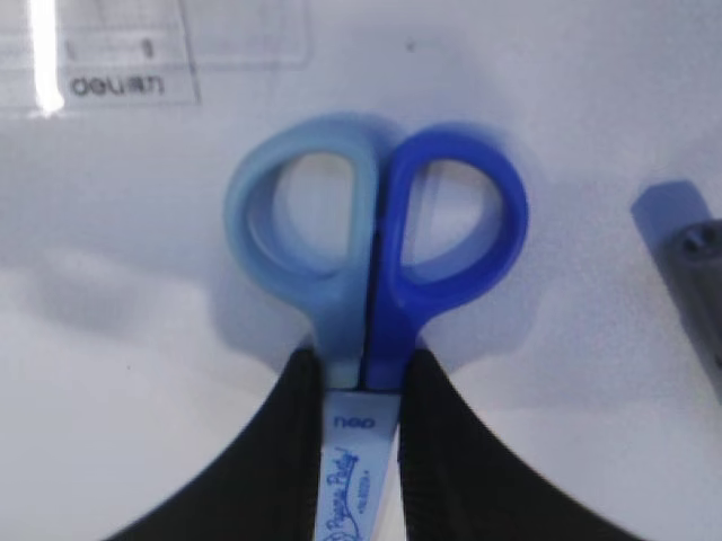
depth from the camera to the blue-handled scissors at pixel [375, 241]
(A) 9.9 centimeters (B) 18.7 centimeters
A

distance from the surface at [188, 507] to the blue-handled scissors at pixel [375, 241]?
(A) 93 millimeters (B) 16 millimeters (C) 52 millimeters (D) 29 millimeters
C

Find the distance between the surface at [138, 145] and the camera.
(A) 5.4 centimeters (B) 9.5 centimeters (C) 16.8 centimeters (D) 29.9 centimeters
B

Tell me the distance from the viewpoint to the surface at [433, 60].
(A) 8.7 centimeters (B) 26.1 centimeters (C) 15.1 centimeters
A

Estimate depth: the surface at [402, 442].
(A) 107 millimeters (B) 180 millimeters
A

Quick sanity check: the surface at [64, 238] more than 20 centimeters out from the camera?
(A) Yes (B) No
B

